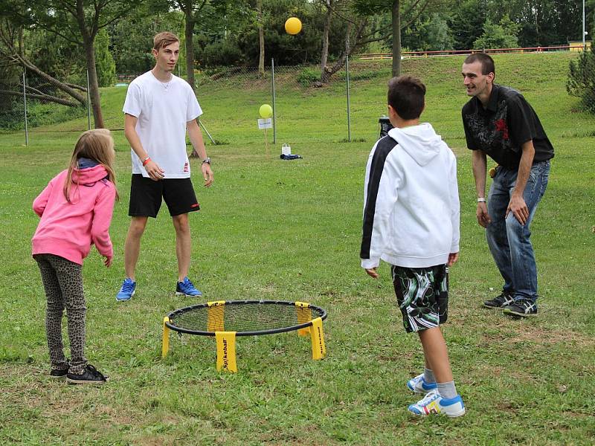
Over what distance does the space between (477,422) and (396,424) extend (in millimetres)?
393

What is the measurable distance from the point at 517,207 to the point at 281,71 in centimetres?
3978

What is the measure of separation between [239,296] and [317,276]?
0.98 metres

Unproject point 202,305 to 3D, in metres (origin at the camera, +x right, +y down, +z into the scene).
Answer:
(-0.65, 0.57, 5.34)

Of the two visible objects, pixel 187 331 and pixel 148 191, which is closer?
pixel 187 331

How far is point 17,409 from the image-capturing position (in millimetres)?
3975

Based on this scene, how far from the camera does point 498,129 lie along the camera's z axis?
558 cm

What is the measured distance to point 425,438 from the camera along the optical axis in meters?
3.57

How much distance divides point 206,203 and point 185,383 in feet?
25.4

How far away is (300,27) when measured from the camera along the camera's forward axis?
38.6 meters

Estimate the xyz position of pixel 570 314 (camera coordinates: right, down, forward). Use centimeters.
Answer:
(200, 67, 566)

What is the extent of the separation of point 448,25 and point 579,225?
64982mm

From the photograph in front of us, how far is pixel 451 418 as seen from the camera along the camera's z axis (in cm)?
378

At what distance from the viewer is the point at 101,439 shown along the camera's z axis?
3.58 meters

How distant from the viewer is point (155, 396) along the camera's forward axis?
4102 mm

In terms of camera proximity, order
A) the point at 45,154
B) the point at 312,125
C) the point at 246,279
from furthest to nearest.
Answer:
the point at 312,125 > the point at 45,154 > the point at 246,279

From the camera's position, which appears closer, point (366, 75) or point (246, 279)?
point (246, 279)

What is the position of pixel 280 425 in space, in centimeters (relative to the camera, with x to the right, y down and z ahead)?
(-8, 97, 371)

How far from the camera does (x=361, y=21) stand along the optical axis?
4378 cm

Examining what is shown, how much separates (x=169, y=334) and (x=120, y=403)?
0.89 meters

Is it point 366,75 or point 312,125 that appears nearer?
point 312,125

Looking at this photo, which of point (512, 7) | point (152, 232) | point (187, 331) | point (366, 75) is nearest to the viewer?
point (187, 331)

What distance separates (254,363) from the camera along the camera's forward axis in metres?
4.66
